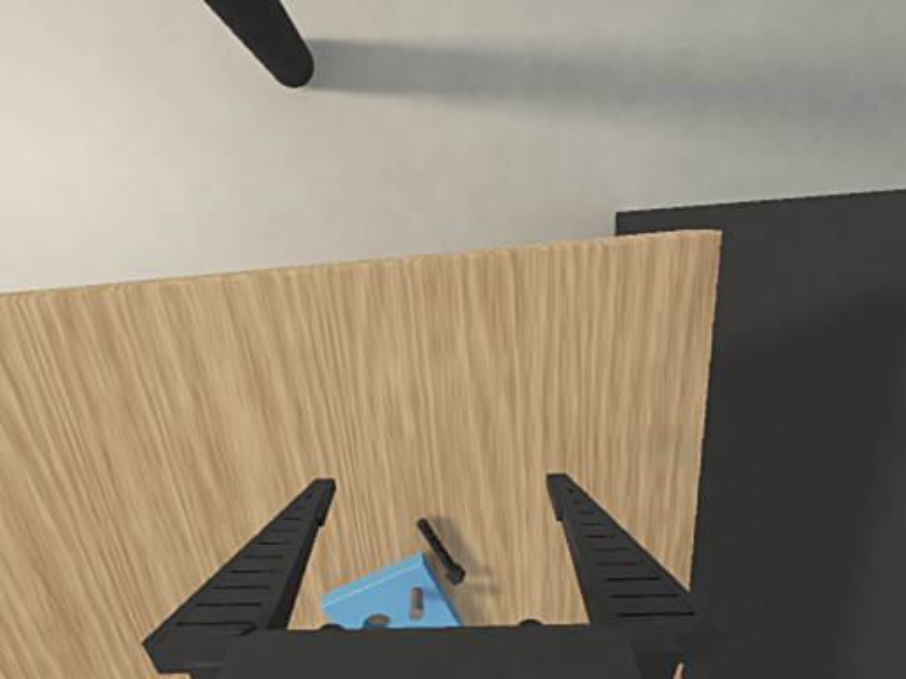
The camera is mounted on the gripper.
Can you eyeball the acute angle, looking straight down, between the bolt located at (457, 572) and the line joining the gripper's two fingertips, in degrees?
64
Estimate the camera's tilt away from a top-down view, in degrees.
16
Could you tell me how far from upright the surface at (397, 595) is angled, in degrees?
90
